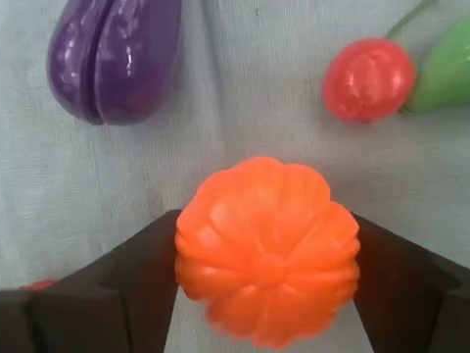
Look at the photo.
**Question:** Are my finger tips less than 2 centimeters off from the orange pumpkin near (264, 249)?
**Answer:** no

